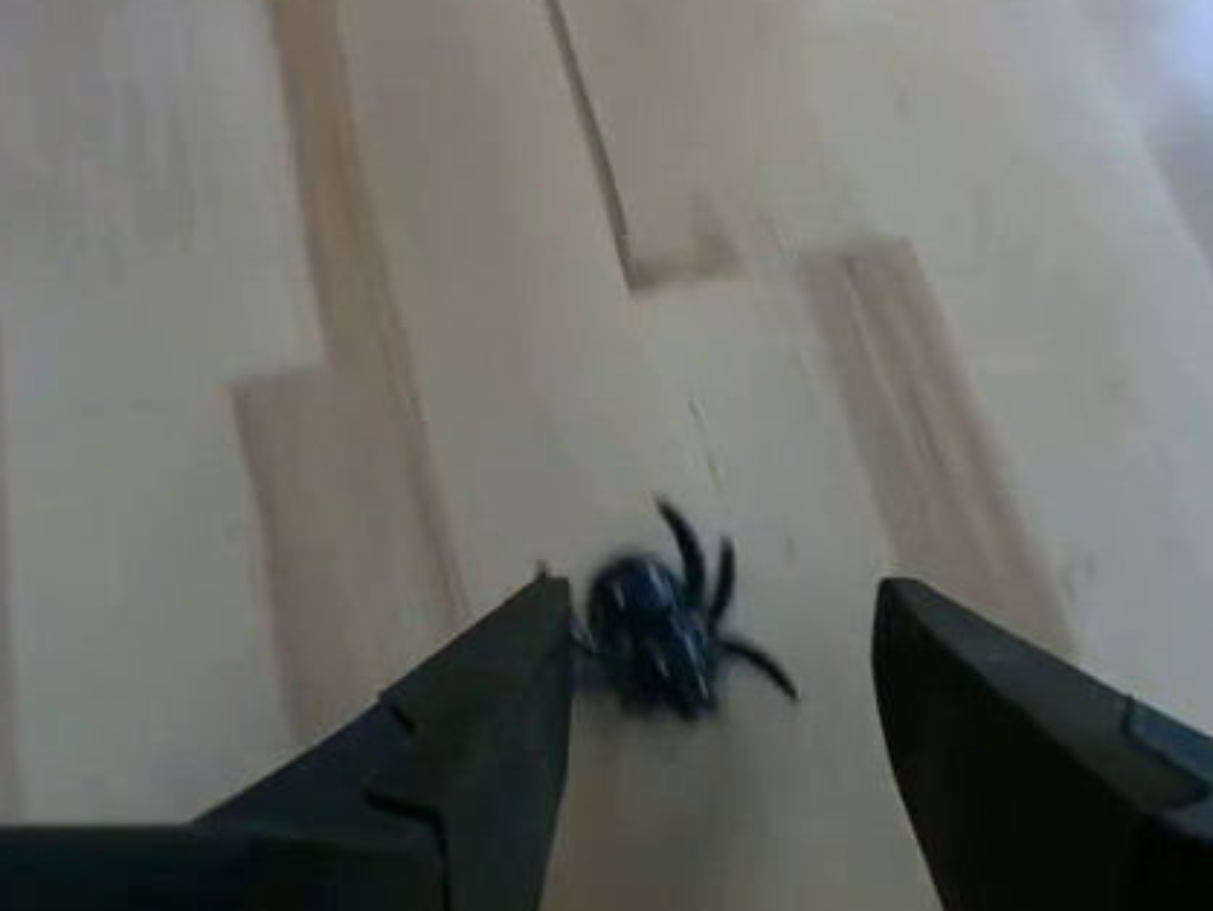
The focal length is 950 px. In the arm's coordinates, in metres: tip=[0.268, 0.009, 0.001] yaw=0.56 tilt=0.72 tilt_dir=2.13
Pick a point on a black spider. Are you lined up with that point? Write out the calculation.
Black spider: pixel (651, 636)
Spot straight below the gripper: (739, 649)
Gap right in the picture ≈ -0.011 m
Gap up in the picture ≈ 0.001 m
Picture right, in the arm's axes = (cos(yaw), sin(yaw)) = (cos(0.56), sin(0.56)) = (0.847, 0.531)
Picture up, in the arm's axes = (-sin(yaw), cos(yaw)) = (-0.531, 0.847)
Move = gap right × picture right + gap up × picture up = -0.011 × (0.847, 0.531) + 0.001 × (-0.531, 0.847) = (-0.010, -0.005) m
Goal = tip + move = (0.268, 0.009) + (-0.010, -0.005) = (0.258, 0.004) m
Length of the move = √((-0.010)² + (-0.005)²) = 0.011 m
Lined up (within 0.02 m)? 0.011 < 0.02, so yes
